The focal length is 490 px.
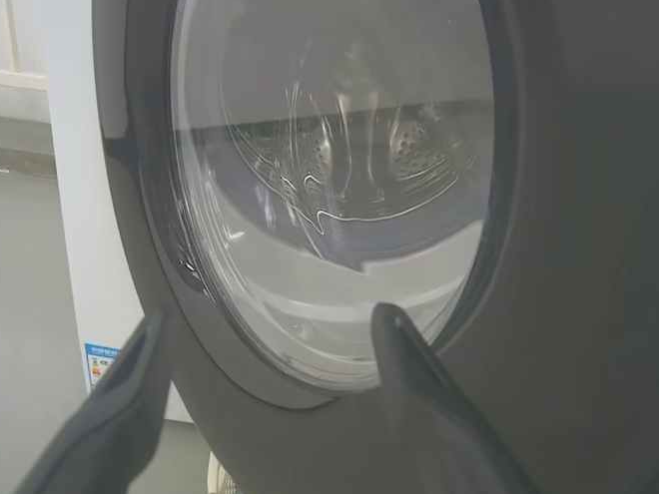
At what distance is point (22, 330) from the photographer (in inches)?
30.51

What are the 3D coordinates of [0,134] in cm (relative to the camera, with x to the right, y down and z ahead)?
(-96.3, -33.2, 136.3)

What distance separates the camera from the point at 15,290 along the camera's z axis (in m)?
0.868

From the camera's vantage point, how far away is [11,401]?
645 mm

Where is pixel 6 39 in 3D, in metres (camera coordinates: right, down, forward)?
(-0.875, -0.566, 1.268)

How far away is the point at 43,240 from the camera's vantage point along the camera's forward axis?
1.039 m

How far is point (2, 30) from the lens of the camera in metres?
1.258

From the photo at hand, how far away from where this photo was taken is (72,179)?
18.89 inches

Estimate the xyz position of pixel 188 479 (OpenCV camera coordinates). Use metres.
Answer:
(-0.178, 0.295, 0.592)

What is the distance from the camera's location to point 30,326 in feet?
2.582

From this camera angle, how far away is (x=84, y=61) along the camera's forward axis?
0.426 meters

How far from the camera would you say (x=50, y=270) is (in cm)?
94.0
